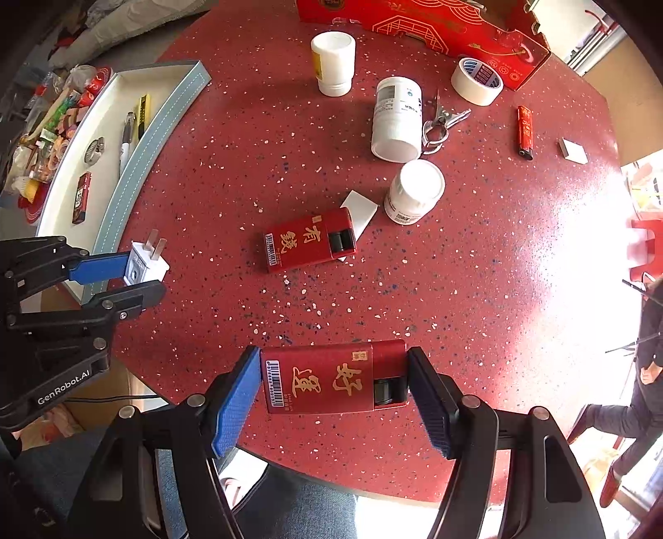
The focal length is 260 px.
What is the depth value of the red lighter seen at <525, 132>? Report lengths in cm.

roughly 17.7 centimetres

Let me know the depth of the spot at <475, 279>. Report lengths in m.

roughly 0.189 metres

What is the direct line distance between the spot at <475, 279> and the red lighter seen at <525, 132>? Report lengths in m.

roughly 0.179 metres

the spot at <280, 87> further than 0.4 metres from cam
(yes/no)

no

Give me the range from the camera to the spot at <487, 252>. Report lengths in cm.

roughly 18.9 centimetres

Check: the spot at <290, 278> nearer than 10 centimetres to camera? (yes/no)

no

